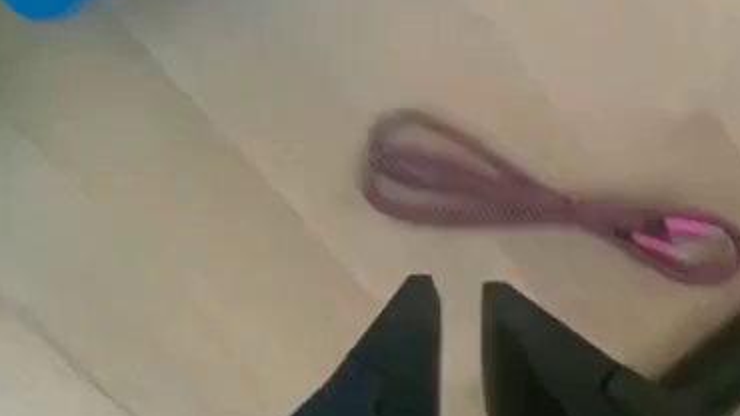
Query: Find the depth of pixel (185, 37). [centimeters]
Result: The depth is 21.2 cm.
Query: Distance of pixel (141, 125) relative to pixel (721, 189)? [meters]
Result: Close to 0.212 m.
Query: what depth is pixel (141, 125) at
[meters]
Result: It's roughly 0.216 m from the lens.
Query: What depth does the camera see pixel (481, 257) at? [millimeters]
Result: Around 240 mm.
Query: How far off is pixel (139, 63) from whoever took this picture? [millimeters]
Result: I'd say 212 mm.
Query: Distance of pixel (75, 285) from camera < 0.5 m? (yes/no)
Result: Yes
